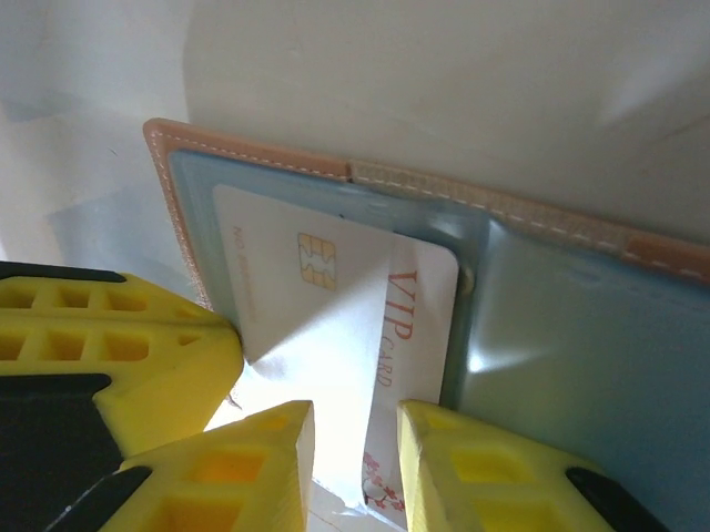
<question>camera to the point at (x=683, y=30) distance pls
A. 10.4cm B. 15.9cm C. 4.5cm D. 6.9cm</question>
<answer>C. 4.5cm</answer>
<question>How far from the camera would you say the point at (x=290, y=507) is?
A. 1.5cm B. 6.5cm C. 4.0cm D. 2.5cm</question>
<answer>B. 6.5cm</answer>
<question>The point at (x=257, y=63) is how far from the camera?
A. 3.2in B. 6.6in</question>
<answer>A. 3.2in</answer>
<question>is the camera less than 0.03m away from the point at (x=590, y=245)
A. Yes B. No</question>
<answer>B. No</answer>
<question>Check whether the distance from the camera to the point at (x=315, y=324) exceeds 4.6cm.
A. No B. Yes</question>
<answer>B. Yes</answer>
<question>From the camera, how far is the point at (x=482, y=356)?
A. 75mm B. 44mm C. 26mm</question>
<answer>A. 75mm</answer>
